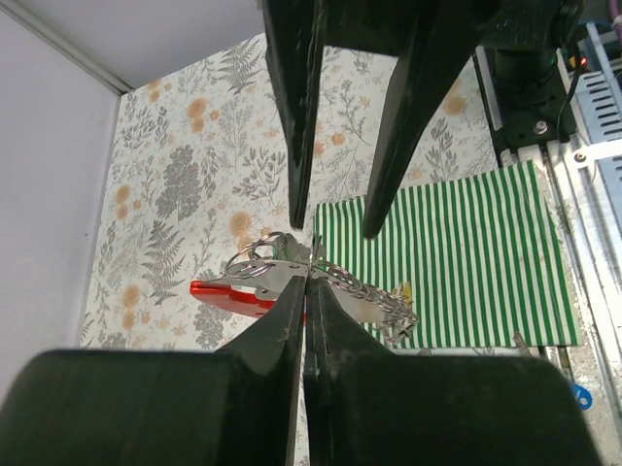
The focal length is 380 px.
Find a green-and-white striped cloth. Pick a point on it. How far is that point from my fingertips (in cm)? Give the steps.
Where the fingertips would meet: pixel (303, 285), depth ≈ 14.9 cm
Green-and-white striped cloth: pixel (471, 242), depth ≈ 42.6 cm
Ahead = object depth − fingertip depth = 42.6 − 14.9 = 27.7 cm
Right of the fingertips ≈ 18.3 cm
Down from the fingertips ≈ -1.4 cm
Total distance = √(ahead² + right² + down²) = √(27.7² + 18.3² + (-1.4)²) = 33.2 cm
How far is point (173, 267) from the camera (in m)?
0.619
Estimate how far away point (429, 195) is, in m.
0.455
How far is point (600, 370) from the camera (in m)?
0.350
